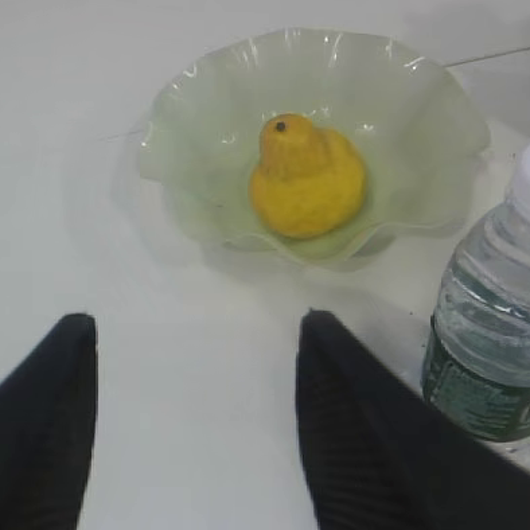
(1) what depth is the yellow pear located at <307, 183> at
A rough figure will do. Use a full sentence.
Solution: The z-distance from the camera to the yellow pear located at <307, 183> is 40 cm.
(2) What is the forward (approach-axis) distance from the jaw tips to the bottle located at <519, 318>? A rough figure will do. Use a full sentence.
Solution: The gripper's remaining advance to be level with the bottle located at <519, 318> is 12 cm.
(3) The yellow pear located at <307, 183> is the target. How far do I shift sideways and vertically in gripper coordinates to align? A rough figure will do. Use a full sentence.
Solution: Aligning the claw with the yellow pear located at <307, 183> in the tool frame takes 7 cm right and 7 cm down.
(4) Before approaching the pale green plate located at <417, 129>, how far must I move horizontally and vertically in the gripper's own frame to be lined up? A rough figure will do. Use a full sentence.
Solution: The in-plane displacement from the gripper axis to the pale green plate located at <417, 129> amounts to 16 cm right and 6 cm down.
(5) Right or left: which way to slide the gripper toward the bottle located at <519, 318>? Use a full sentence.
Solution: Horizontally, the bottle located at <519, 318> is offset from the gripper to the right.
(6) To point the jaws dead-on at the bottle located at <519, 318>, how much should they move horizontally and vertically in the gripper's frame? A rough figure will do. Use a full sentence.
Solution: The sideways and vertical offset from the gripper's axis to the bottle located at <519, 318> is 12 cm right and 6 cm down.
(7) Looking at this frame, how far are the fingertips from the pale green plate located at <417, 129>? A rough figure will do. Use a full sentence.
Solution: Measured from the fingertips, the pale green plate located at <417, 129> is 38 cm away.
